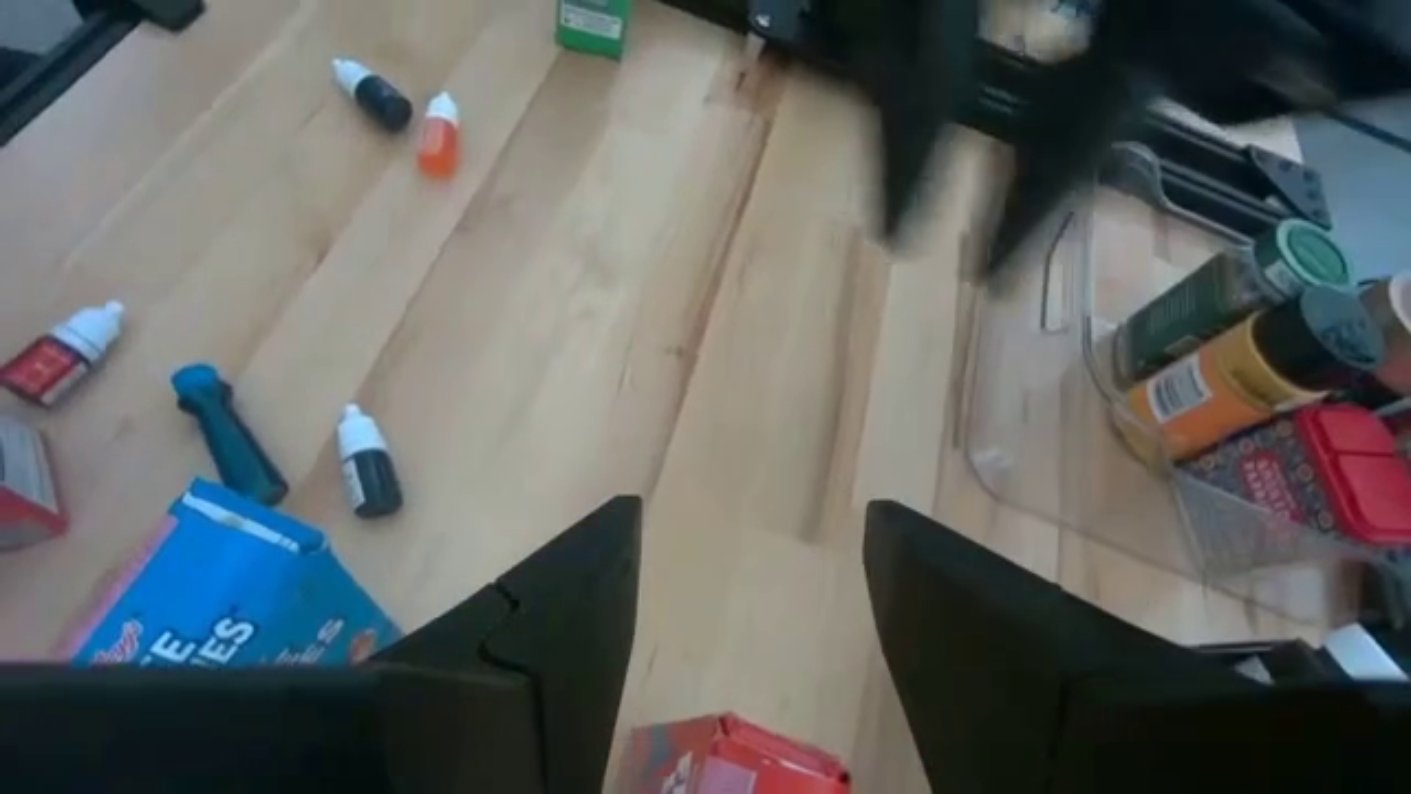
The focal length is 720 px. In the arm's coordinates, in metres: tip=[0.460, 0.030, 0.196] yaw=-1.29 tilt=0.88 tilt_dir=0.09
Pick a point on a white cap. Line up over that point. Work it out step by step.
White cap: at (91, 329)
Spot straight below the gripper: (607, 686)
Error right in the image ≈ -0.219 m
Error up in the image ≈ 0.125 m
Image right, in the arm's axes = (cos(yaw), sin(yaw)) = (cos(-1.29), sin(-1.29)) = (0.277, -0.961)
Image up, in the arm's axes = (-sin(yaw), cos(yaw)) = (0.961, 0.277)
Move = error right · image right + error up · image up = -0.219 · (0.277, -0.961) + 0.125 · (0.961, 0.277) = (0.059, 0.245) m
New position = tip + move = (0.460, 0.030) + (0.059, 0.245) = (0.519, 0.275) m
Distance to move = √(0.059² + 0.245²) = 0.252 m
Lined up to begin with (within 0.02 m)? 0.252 ≥ 0.02, so no
